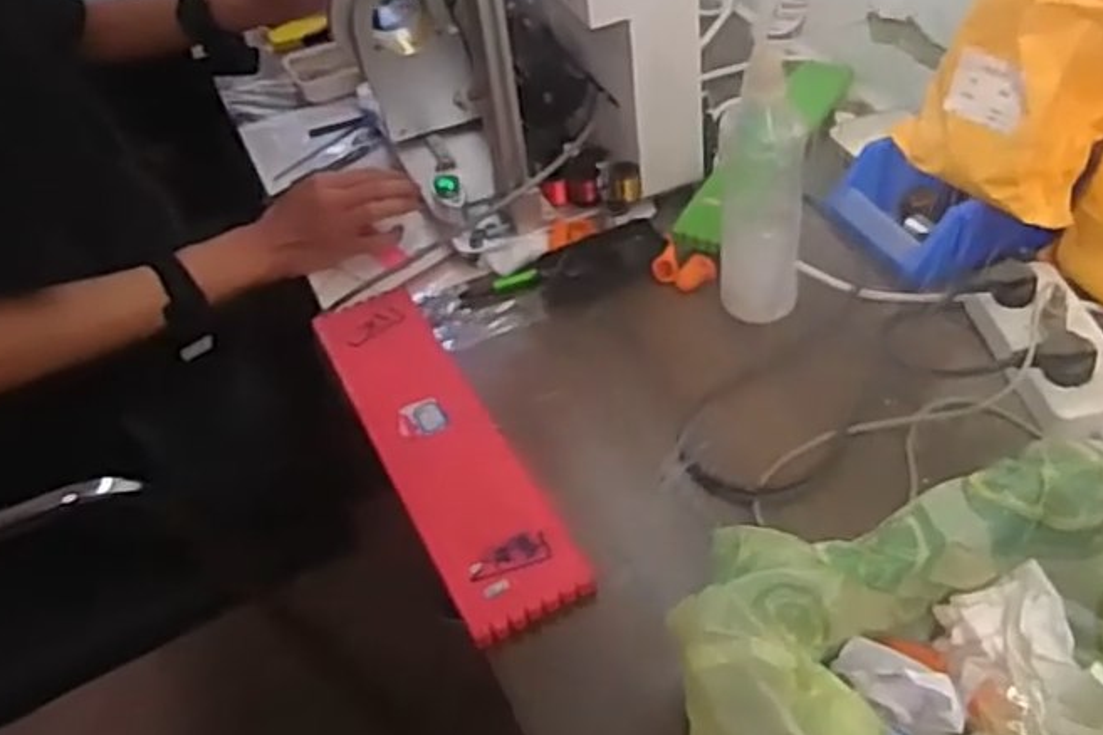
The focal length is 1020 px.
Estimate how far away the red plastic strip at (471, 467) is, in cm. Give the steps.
Edge pixels: (371, 297), (539, 622)
Physical size ≈ 26.4 cm
Apparent size = √((539 − 371)² + (622 − 297)²) = 366 px
Depth = focal length × physical size / apparent size = 1020 × 26.4 / 366 = 73.6 cm
